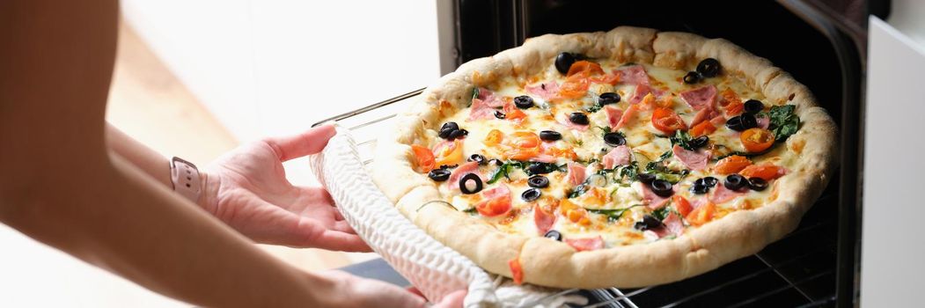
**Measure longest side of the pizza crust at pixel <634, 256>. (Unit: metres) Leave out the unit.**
0.33

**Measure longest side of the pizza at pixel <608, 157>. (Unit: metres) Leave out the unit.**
0.35

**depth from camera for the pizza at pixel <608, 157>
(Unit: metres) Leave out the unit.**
1.39

